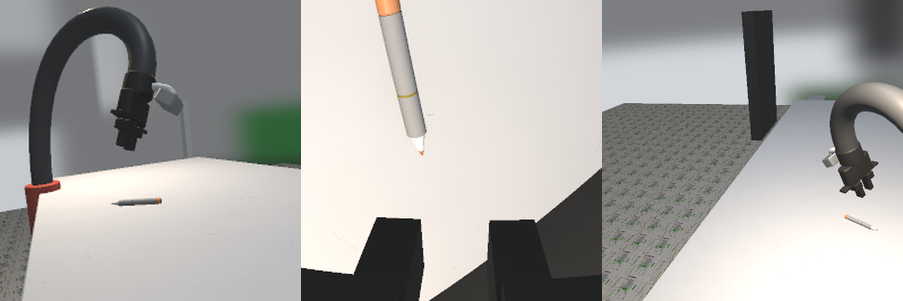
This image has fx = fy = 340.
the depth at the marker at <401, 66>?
0.158m
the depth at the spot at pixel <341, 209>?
0.209m
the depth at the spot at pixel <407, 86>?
0.165m
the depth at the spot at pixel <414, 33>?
0.162m
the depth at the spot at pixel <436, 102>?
0.187m
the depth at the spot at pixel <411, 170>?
0.208m
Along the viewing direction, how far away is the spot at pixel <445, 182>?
0.221m
